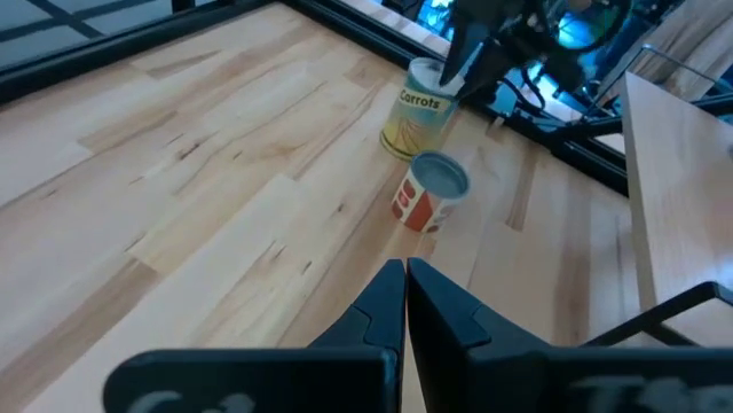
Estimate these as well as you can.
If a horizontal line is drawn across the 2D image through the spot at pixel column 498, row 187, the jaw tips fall below it.
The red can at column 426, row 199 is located 24.9 cm from the end effector's fingertips.
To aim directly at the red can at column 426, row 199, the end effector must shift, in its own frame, down.
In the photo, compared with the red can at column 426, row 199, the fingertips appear lower.
